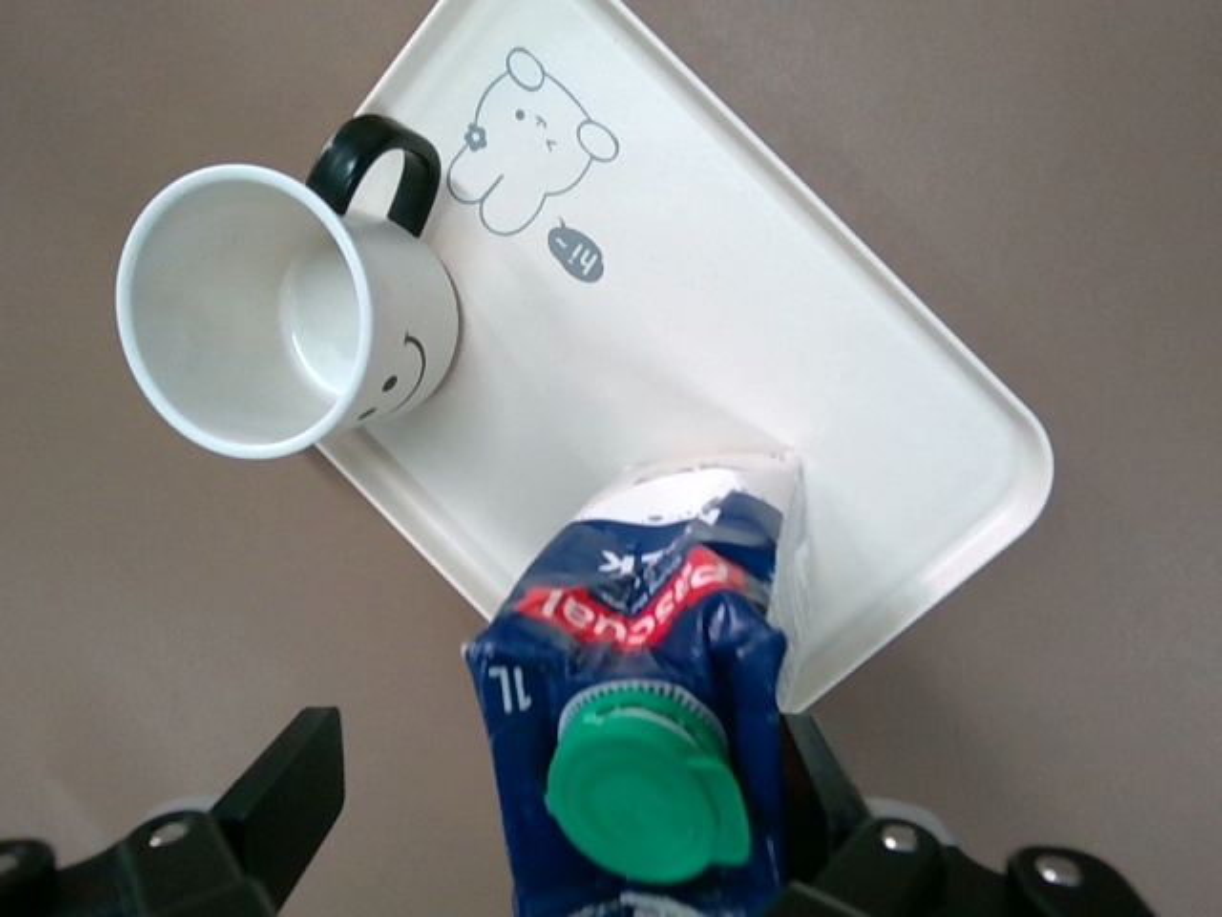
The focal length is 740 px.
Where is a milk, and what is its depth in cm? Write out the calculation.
Position in the image: (638, 650)
Endpoints: (481, 707), (775, 700)
Size in pixels = √((775 − 481)² + (707 − 700)²) = 294 px
Physical size ≈ 5.5 cm
Depth = focal length × physical size ÷ size in pixels = 740 × 5.5 ÷ 294 = 13.8 cm
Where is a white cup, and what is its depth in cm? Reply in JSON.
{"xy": [285, 316], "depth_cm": 32.2}
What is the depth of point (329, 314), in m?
0.32
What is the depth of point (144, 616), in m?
0.38
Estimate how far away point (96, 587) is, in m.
0.38
